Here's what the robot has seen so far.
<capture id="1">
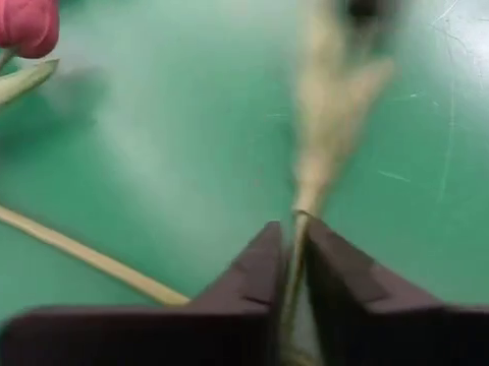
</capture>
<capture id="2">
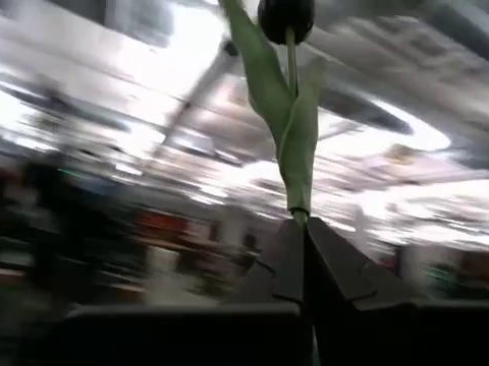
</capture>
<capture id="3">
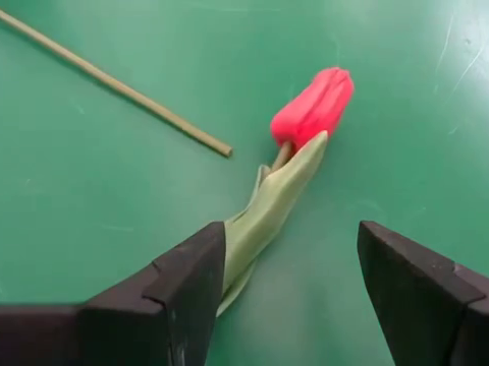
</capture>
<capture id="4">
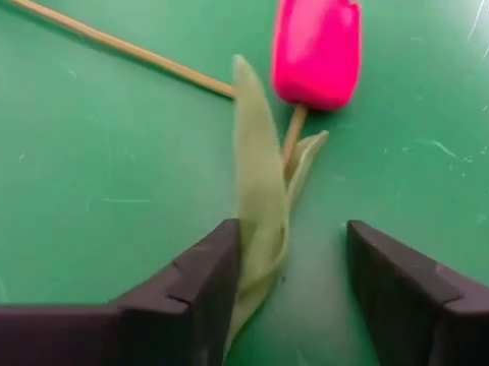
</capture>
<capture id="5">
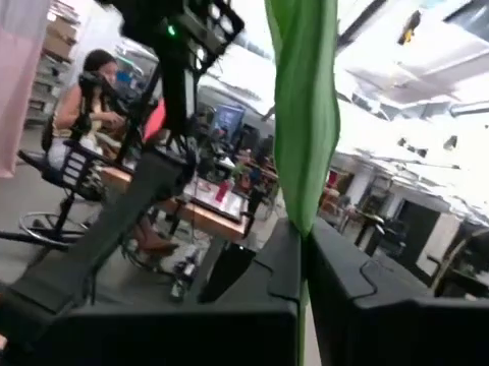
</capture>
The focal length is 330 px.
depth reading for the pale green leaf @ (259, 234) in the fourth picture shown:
4 inches
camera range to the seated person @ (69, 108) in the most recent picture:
72 inches
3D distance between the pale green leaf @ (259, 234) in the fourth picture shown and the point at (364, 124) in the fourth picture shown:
2 inches
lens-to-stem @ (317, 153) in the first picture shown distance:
4 inches
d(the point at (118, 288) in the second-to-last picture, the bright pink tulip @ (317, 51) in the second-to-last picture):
4 inches
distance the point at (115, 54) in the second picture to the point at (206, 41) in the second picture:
36 inches
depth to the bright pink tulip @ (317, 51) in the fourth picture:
4 inches
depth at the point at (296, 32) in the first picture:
6 inches
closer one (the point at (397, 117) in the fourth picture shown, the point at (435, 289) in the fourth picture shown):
The point at (435, 289) in the fourth picture shown
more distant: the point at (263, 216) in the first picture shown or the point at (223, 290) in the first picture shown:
The point at (263, 216) in the first picture shown
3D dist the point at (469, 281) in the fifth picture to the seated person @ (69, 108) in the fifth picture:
146 inches
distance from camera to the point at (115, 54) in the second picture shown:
117 inches
